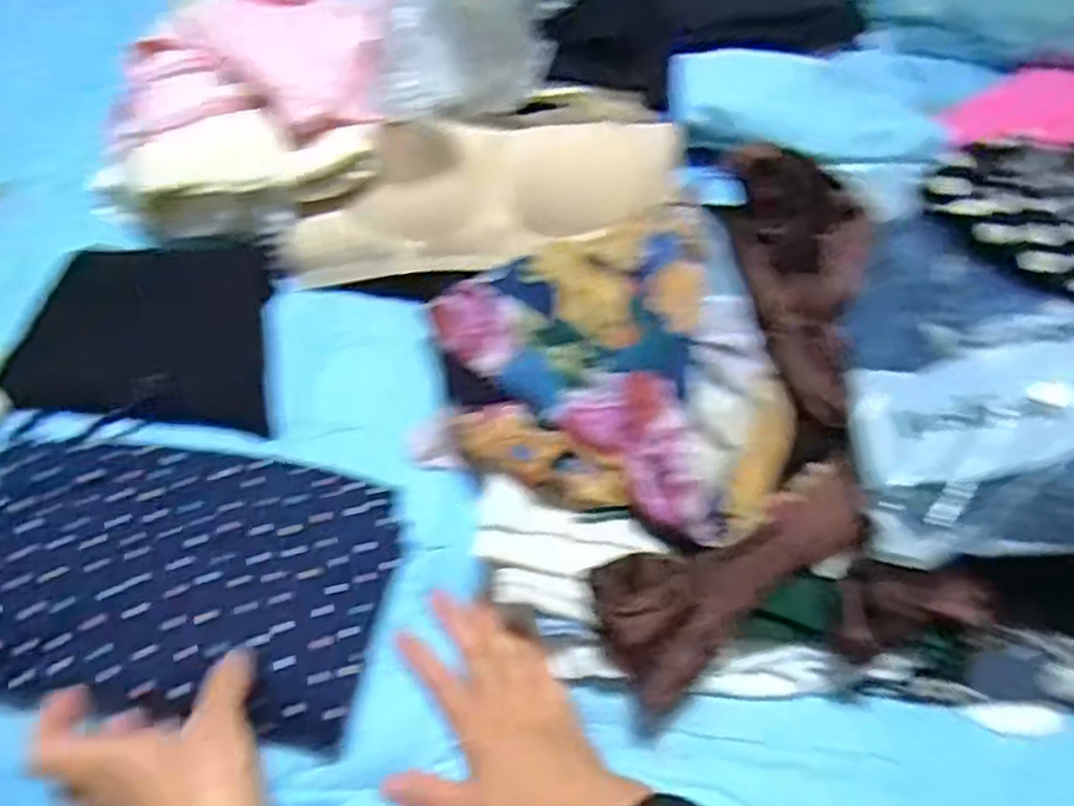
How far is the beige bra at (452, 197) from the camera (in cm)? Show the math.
Opposite edges: (278, 238), (677, 194)
Actual size ≈ 33.5 cm
Size in the image = √((677 − 278)² + (238 − 194)²) = 401 px
Focal length ≈ 800 px
Distance from the camera = focal length × actual size / size in the image = 800 × 33.5 / 401 = 66.8 cm
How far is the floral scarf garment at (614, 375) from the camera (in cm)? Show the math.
Opposite edges: (446, 422), (796, 422)
Actual size ≈ 24.2 cm
Size in the image = 796 − 446 = 350 px
Distance from the camera = focal length × actual size / size in the image = 800 × 24.2 / 350 = 55.3 cm
